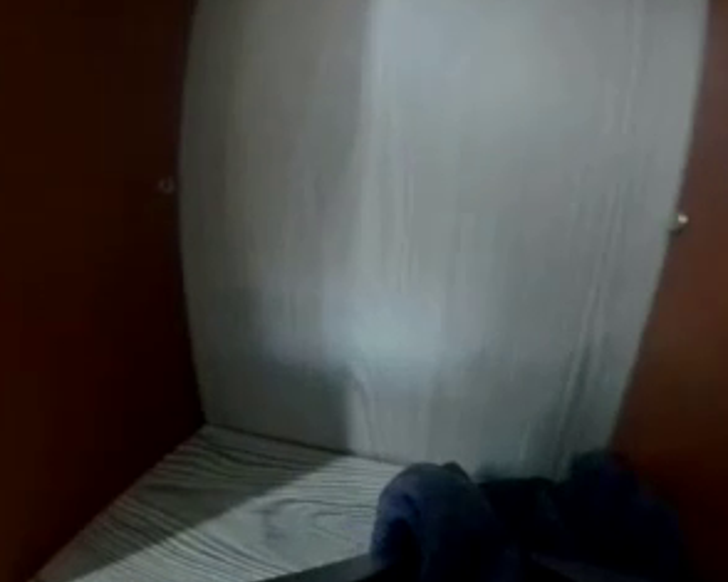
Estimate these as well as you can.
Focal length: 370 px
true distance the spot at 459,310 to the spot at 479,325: 10 mm
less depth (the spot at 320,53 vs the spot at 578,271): the spot at 578,271
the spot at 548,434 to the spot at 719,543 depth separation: 81 mm
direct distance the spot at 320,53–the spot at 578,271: 128 mm
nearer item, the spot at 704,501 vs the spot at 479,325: the spot at 704,501
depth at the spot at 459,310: 141 mm
